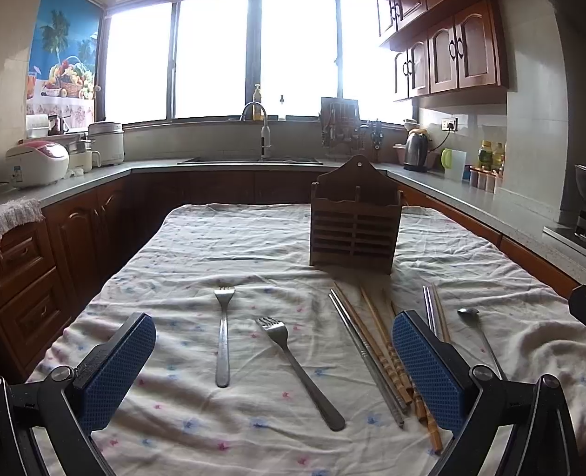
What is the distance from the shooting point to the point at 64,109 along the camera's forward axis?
1.415 metres

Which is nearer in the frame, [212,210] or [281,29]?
[212,210]

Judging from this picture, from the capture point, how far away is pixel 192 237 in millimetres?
588

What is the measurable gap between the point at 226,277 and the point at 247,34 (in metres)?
2.170

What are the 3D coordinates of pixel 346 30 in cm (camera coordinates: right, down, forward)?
(46.7, -165.4, 184.7)

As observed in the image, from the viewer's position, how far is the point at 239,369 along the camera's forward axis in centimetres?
25.9

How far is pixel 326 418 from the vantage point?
0.685 ft

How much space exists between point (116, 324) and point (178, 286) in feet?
0.398

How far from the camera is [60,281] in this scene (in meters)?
0.840

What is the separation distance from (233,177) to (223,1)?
164.8 centimetres

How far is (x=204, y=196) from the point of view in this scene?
148.1 cm

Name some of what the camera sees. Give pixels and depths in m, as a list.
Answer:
- utensil holder [356, 228]: 0.454 m
- wrinkled white cloth [240, 451]: 0.170 m
- table [203, 437]: 0.177 m

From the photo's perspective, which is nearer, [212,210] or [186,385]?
[186,385]

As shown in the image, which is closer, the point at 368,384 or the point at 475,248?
the point at 368,384

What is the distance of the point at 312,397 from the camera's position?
0.231 meters

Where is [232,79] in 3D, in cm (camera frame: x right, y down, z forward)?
(-45.5, -123.4, 195.6)

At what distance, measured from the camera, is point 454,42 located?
3.327 feet

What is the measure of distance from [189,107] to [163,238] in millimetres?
1855
